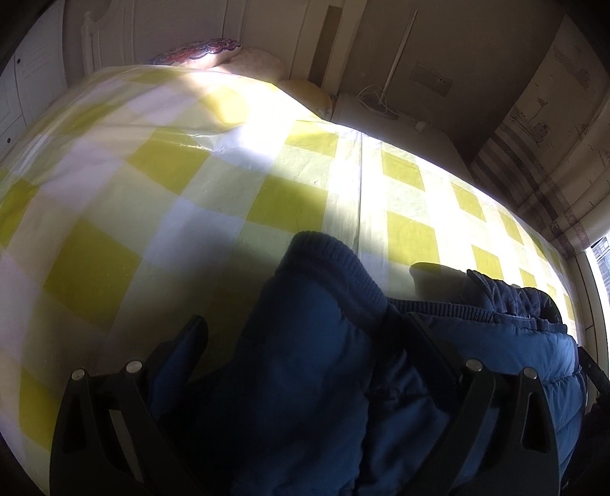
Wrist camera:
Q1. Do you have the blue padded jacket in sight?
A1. Yes.

